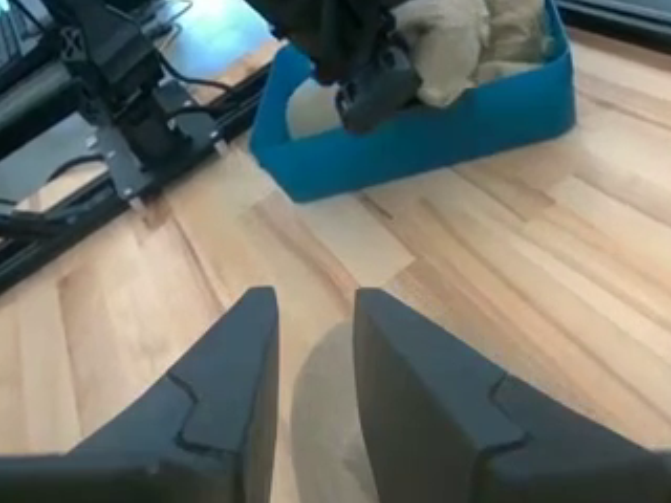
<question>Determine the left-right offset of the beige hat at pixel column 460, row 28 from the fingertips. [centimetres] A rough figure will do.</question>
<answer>13 to the right</answer>
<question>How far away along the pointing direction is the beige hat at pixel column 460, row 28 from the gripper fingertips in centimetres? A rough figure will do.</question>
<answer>38</answer>
